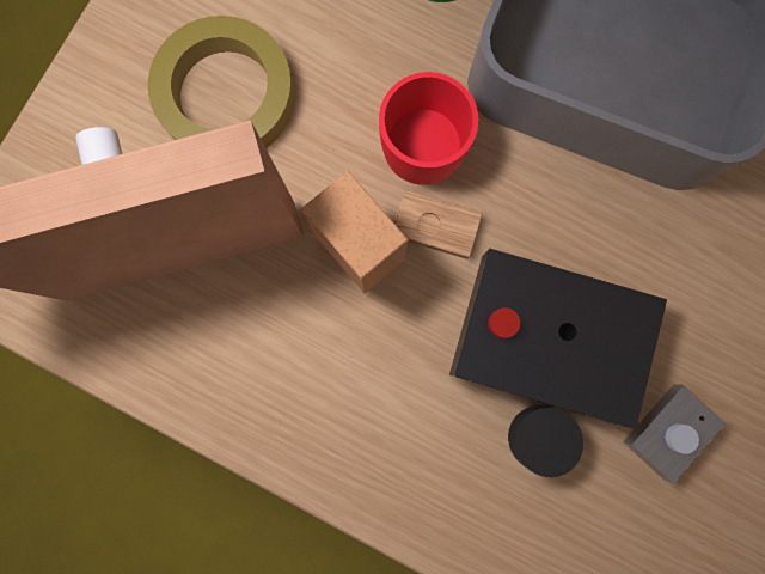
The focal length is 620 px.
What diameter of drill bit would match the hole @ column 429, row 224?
1.9 cm
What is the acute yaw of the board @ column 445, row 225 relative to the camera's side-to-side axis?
17°
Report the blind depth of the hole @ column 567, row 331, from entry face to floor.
2.7 cm
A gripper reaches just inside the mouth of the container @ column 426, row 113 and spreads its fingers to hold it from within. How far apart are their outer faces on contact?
6.4 cm
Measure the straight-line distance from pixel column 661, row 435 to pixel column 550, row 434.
8.7 cm
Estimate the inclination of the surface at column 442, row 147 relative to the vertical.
90°
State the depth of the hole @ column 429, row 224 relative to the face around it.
0.4 cm
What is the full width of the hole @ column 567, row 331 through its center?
1.3 cm
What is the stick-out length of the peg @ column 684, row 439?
0.9 cm
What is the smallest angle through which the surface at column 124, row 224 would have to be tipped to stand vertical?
0°
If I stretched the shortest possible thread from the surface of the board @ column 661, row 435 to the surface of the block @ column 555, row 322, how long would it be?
1.2 cm
